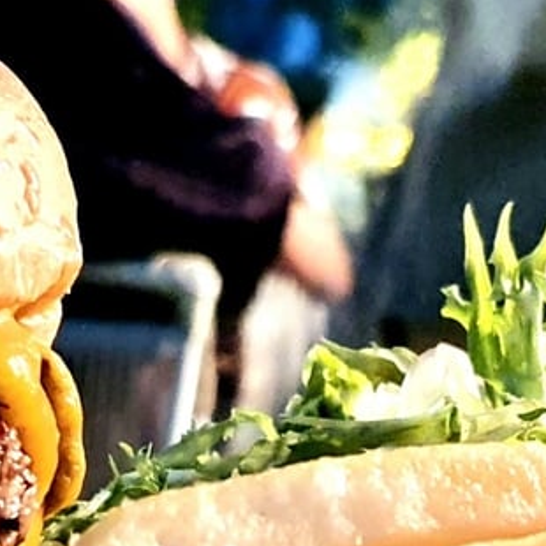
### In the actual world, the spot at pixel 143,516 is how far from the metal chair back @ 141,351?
About 1.29 m.

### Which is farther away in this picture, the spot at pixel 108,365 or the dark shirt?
The dark shirt.

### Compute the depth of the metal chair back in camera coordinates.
About 2.44 m.

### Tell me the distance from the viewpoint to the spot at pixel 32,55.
About 2.86 m.

